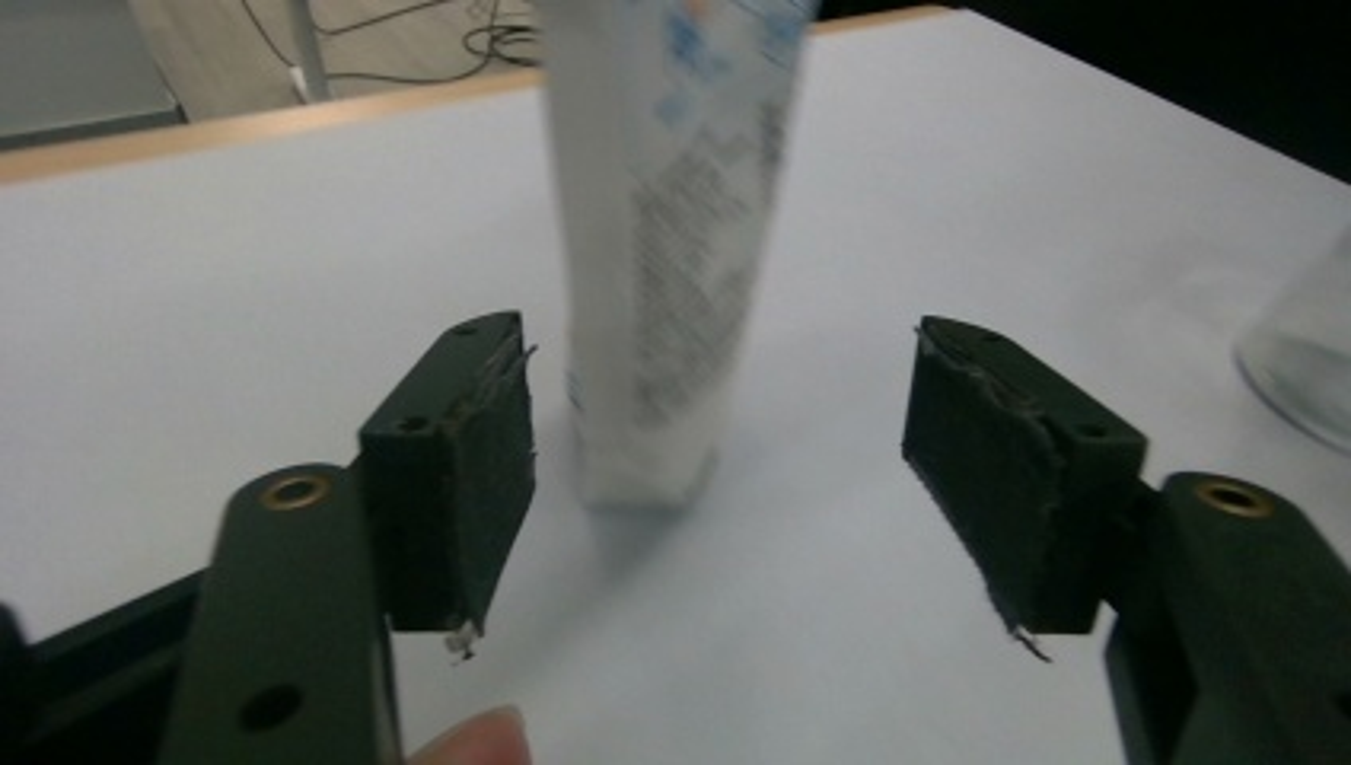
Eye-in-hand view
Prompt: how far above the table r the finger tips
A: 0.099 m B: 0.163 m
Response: A: 0.099 m

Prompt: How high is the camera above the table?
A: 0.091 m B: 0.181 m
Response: B: 0.181 m

